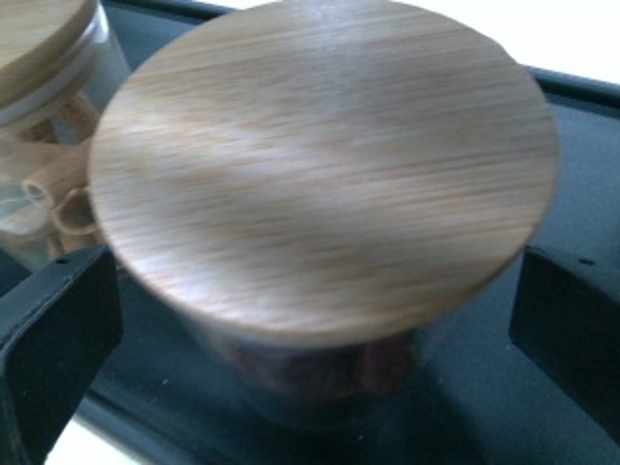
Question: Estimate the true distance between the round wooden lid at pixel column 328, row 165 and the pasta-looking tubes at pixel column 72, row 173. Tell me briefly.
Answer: Just about 0.083 metres.

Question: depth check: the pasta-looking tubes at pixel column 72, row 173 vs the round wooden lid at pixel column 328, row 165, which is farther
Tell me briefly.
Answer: The pasta-looking tubes is more distant.

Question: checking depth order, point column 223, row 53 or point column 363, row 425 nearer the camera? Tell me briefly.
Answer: The closer one is point column 223, row 53.

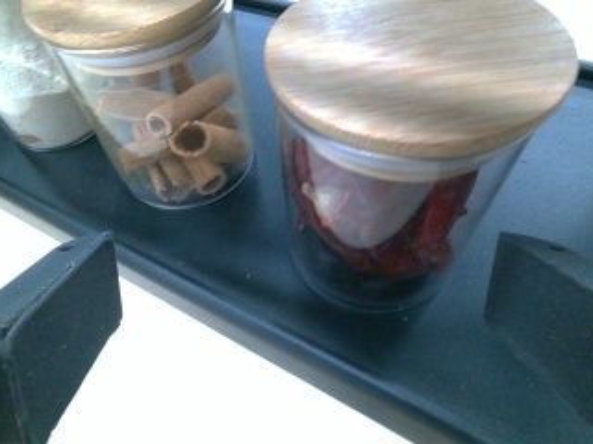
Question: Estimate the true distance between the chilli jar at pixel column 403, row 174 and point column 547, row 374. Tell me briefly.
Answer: Just about 0.048 metres.

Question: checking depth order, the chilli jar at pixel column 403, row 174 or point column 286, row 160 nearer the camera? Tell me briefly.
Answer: The closer one is the chilli jar at pixel column 403, row 174.

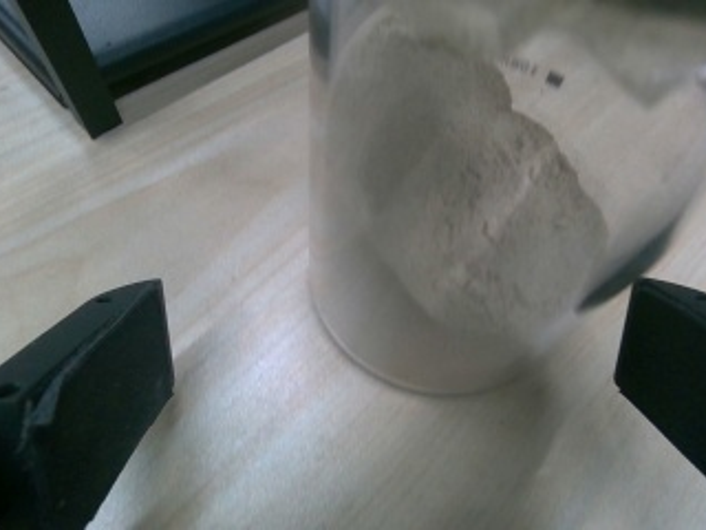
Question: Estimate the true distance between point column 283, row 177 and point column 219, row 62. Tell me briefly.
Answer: Just about 0.052 metres.

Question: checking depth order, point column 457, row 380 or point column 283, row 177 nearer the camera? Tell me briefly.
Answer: The closer one is point column 457, row 380.

